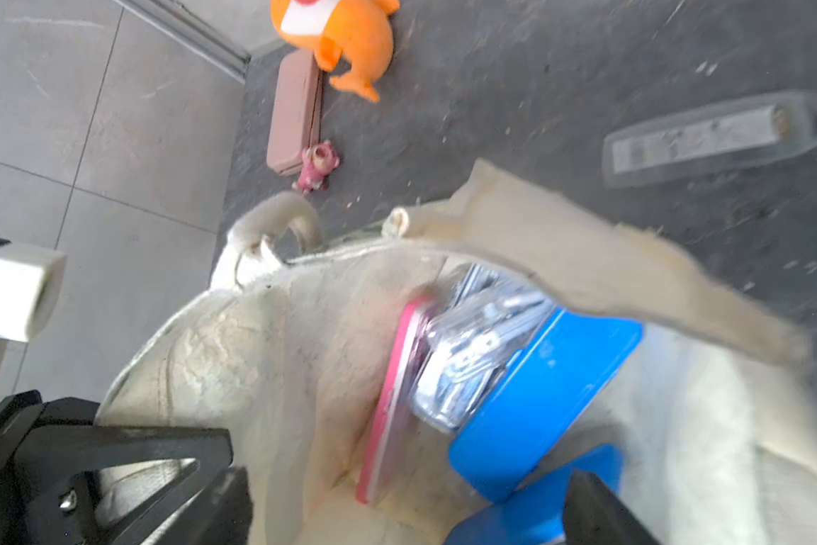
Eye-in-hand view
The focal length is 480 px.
Input: Tell me which way, left or right, the TCP should go for the blue case seen at column 562, row 368. Reply in plain English.
Output: With respect to the fingers, the blue case seen at column 562, row 368 is located on the right.
Input: Along the gripper's pointing direction, how far is the fingertip plane from the blue case seen at column 562, row 368 (inches)? Reply in plain English.
Output: Along the tool axis, the blue case seen at column 562, row 368 sits beyond the tool tip by 6.2 inches.
